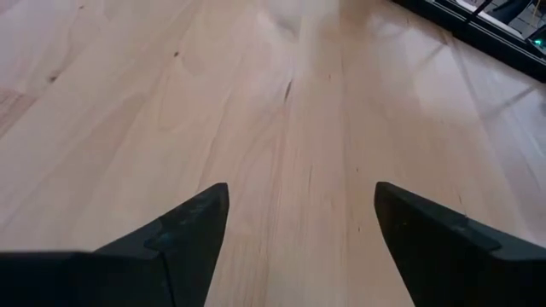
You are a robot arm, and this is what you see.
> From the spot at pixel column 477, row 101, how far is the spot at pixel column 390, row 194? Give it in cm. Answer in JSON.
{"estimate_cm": 34.5}
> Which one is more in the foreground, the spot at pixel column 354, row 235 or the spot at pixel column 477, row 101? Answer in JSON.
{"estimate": "spot at pixel column 354, row 235"}
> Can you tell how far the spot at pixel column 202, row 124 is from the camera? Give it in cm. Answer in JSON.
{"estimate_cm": 17.6}
